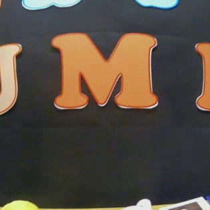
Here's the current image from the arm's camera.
Depth estimate for point 24,77, please. No need to be exact. 30 in
Tell me the distance between the camera and point 179,135. No need to be exact. 31 in
Next, the distance between point 102,39 and point 24,77. No need to be exact. 13 in
Checking: how far is point 102,84 from my camera right now? No need to be exact. 30 in
Can you tell how far point 151,7 is from the camera? No need to be exact. 30 in
Estimate depth: point 34,37. No need to be exact. 30 in
What's the distance to point 110,119 from the camera position? No need to be exact. 30 in
